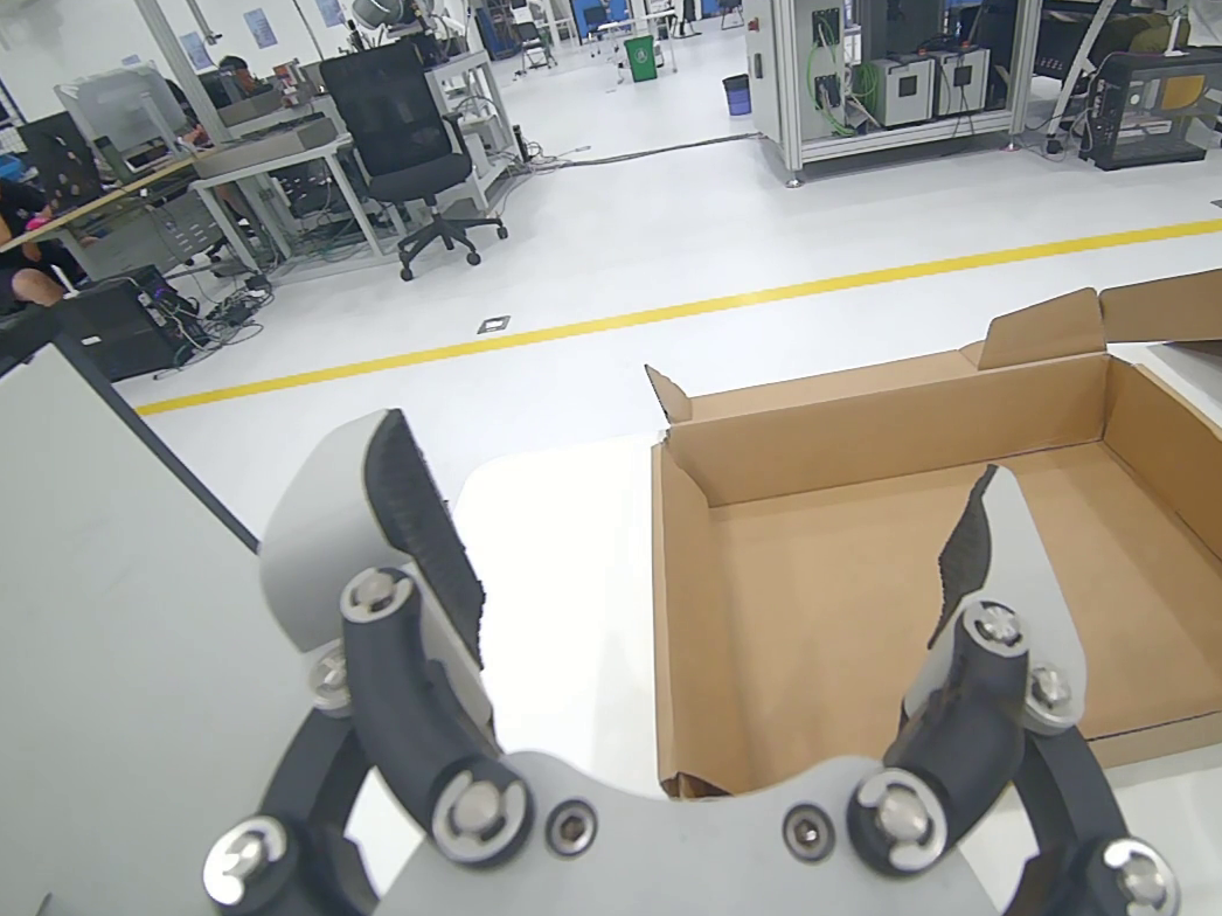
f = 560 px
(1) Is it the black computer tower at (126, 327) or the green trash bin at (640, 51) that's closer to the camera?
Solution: black computer tower
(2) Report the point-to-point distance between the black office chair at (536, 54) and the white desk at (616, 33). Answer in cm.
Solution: 95.2
